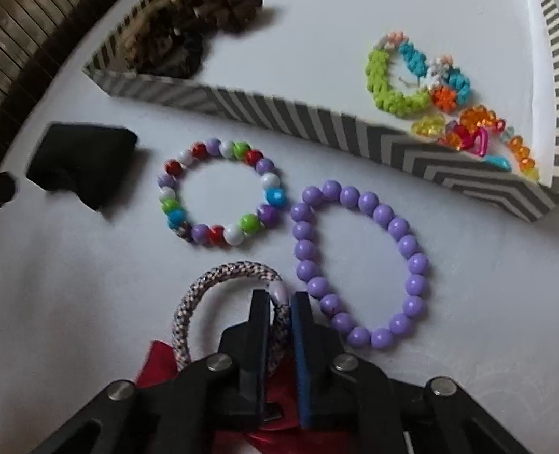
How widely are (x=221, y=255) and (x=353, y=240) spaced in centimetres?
6.4

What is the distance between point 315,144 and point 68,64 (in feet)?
1.136

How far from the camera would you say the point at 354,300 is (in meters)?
0.132

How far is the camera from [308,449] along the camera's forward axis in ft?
0.340

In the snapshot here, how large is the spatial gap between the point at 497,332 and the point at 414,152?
88mm

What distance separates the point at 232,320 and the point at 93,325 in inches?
3.66

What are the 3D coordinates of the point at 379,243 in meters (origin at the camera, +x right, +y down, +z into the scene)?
(0.045, 0.008, 0.137)

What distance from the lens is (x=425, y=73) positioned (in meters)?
0.152

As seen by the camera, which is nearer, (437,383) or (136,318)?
(437,383)

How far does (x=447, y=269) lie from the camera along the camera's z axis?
12.6 centimetres

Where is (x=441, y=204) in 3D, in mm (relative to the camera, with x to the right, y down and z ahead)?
(76, -10, 136)

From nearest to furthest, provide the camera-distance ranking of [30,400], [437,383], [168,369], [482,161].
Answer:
1. [437,383]
2. [482,161]
3. [168,369]
4. [30,400]

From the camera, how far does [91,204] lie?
0.584ft

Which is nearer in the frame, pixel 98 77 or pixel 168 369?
pixel 168 369

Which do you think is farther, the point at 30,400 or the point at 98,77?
the point at 98,77

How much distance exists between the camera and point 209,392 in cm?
6.8

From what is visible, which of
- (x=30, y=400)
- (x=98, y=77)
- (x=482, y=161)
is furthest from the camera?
(x=98, y=77)

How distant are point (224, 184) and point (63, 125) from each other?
154mm

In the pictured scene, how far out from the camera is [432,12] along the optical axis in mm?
172

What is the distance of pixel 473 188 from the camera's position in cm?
12.4

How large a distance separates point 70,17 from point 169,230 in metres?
0.470

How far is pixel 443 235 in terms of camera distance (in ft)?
0.432

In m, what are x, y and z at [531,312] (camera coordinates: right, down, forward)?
(0.115, 0.040, 0.108)
